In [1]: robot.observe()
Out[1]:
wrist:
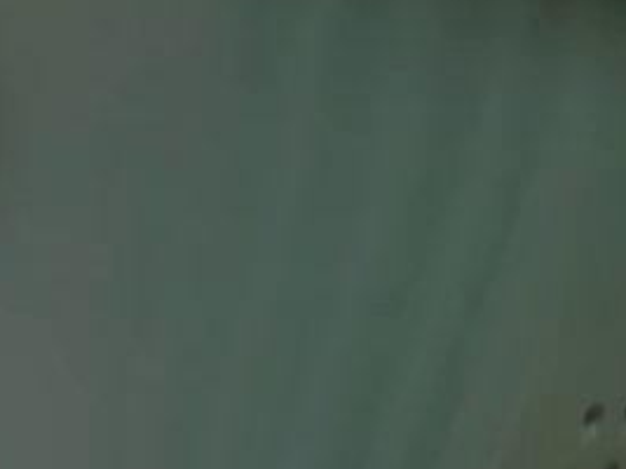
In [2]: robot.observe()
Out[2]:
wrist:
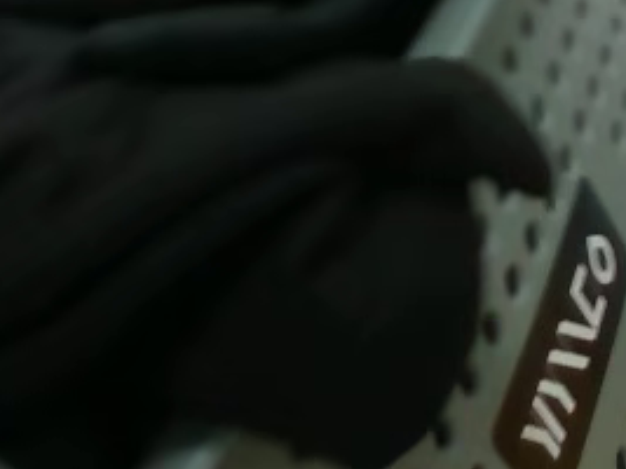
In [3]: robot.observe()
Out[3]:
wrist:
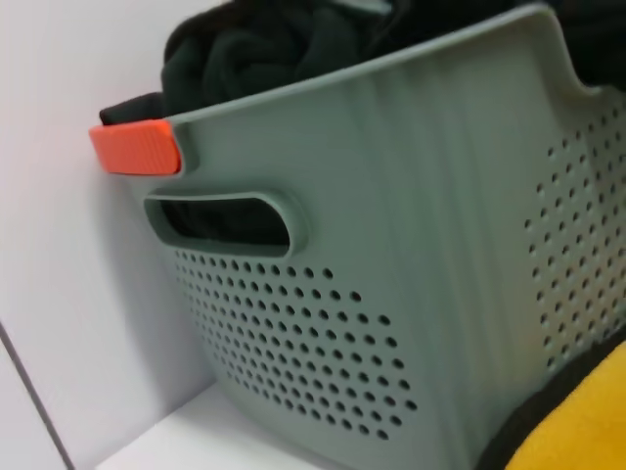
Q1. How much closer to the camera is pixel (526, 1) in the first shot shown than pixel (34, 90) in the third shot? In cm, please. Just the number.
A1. 21.7

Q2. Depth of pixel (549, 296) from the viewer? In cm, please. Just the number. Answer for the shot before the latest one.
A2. 21.5

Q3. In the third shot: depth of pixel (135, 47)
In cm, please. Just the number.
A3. 41.3

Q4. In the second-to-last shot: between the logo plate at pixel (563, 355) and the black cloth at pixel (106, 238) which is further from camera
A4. logo plate

